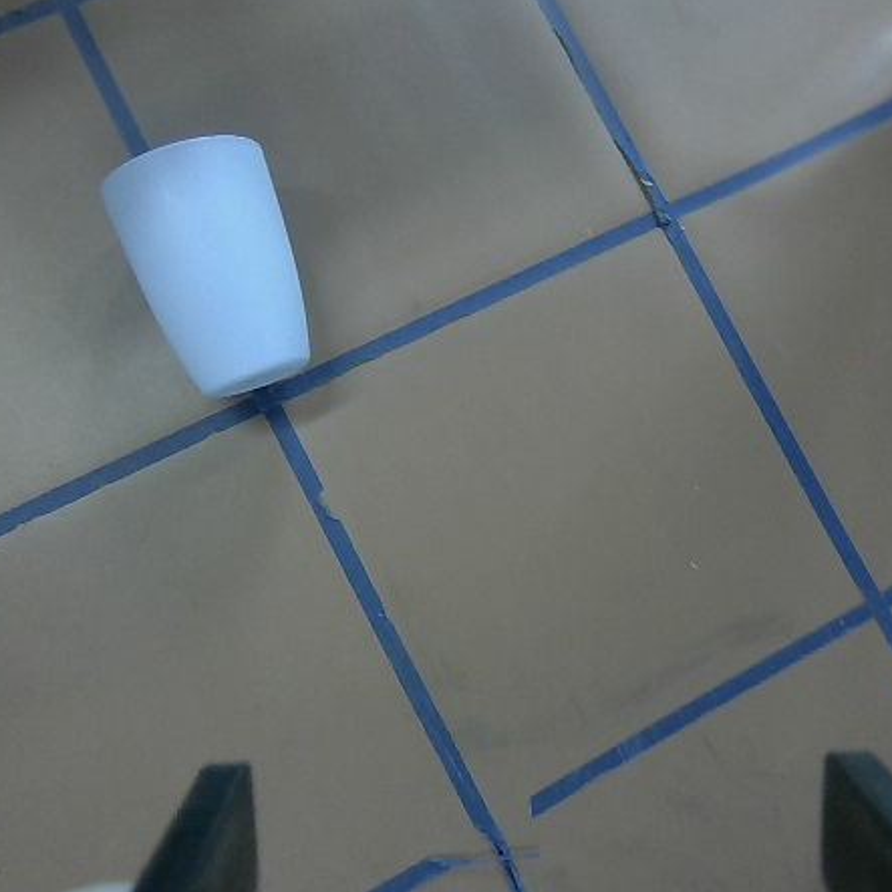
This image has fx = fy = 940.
Determine if the cup at pixel x=192, y=208 is positioned left of the end effector. Answer yes or no.
yes
tcp to the cup at pixel x=192, y=208 along the approach axis, how far
~26.7 centimeters
Please tell me how far I should go up or down in the tool frame to center on the cup at pixel x=192, y=208.
13.5 centimeters up
